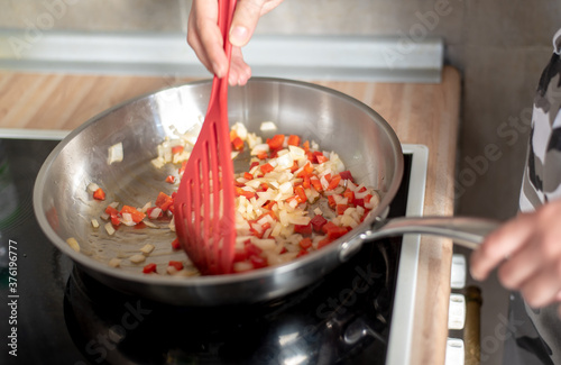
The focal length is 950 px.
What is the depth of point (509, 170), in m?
1.046
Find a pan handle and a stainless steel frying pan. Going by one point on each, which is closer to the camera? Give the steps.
Pan handle: pixel (425, 227), depth: about 65.2 cm
Stainless steel frying pan: pixel (145, 185), depth: about 86.6 cm
Comparison: 65.2 < 86.6
Closer to the camera: pan handle
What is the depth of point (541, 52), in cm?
95.9
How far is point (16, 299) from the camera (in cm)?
75.0
